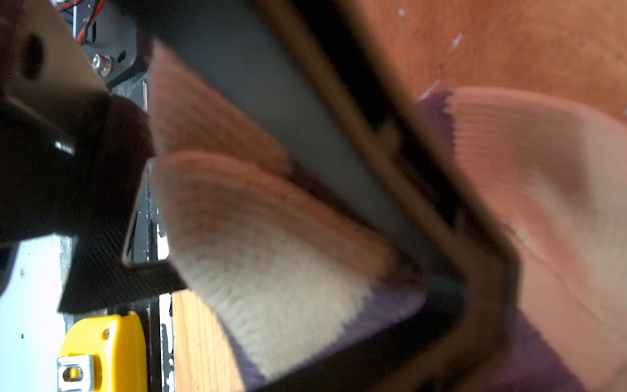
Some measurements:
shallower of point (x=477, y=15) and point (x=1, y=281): point (x=1, y=281)
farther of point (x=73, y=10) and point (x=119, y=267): point (x=73, y=10)
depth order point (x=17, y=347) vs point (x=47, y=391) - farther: point (x=17, y=347)
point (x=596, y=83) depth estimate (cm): 7.9
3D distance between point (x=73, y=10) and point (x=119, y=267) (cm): 24.2
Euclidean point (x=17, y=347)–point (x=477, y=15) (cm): 40.5
